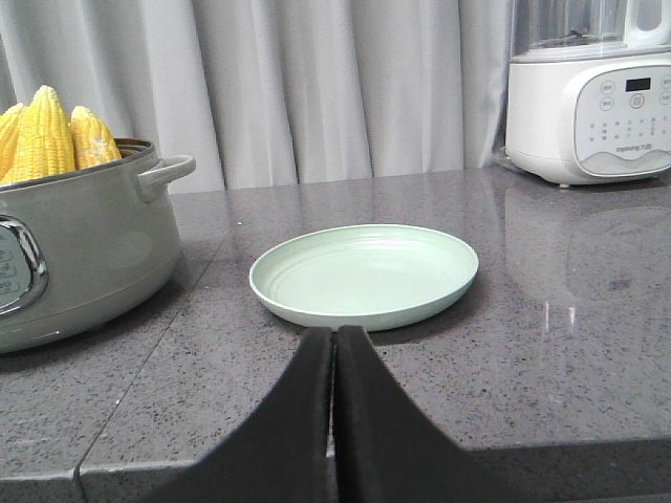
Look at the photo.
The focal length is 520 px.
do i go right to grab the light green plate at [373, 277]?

yes

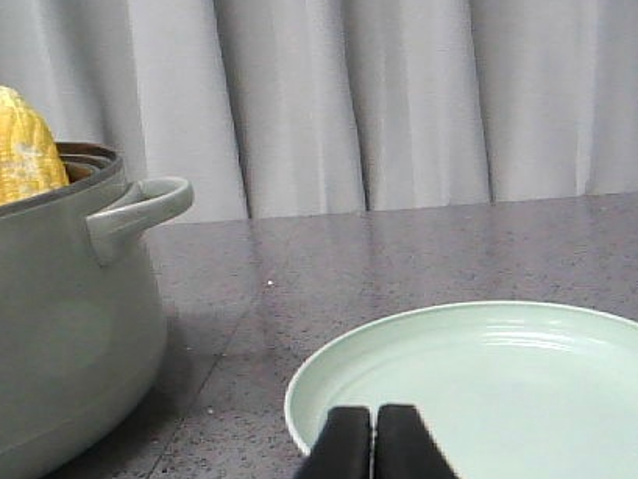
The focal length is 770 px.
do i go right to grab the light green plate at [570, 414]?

yes

